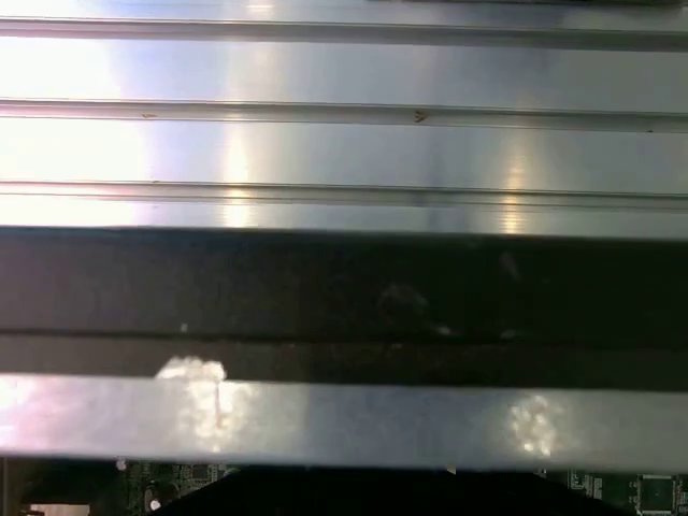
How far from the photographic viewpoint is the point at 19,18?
207mm

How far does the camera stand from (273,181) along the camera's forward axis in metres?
0.21

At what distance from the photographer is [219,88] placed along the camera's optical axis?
209 millimetres

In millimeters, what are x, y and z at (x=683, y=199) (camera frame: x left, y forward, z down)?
(-167, 206, -31)

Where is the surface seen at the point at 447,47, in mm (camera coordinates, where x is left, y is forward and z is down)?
(-52, 209, -106)

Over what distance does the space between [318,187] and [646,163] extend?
16.2cm

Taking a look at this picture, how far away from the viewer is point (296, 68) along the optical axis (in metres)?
0.21

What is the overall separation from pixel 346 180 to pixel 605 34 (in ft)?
0.48

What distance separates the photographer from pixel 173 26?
0.21m

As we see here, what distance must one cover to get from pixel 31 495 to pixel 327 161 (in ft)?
0.59

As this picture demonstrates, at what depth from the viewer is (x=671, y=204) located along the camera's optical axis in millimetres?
207

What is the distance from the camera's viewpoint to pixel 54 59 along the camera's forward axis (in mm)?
208

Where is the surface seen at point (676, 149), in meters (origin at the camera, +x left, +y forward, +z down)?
(-0.165, 0.208, -0.056)

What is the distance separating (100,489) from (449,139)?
21.4 cm

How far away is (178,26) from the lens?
0.684 ft

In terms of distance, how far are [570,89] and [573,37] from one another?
0.03 m

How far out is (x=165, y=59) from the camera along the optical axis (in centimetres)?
20.8
